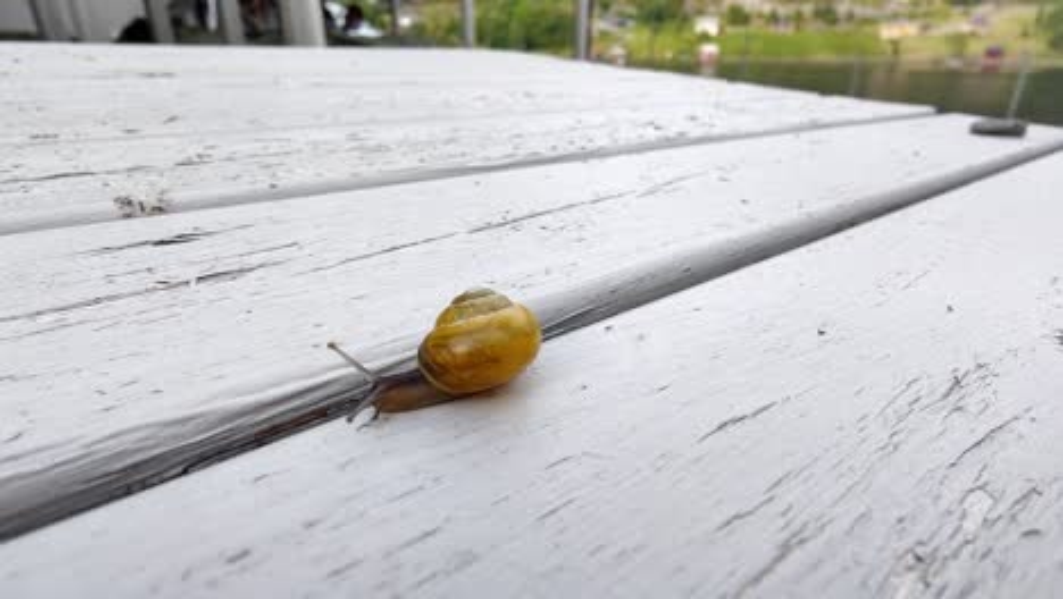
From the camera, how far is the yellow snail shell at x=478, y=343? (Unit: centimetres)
10.6 cm

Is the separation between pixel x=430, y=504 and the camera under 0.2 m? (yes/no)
yes

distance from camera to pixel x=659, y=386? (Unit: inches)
4.5 in

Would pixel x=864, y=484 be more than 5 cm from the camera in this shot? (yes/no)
yes

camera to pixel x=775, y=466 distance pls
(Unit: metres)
0.103 m

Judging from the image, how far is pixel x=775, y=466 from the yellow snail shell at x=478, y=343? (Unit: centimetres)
4.7 cm

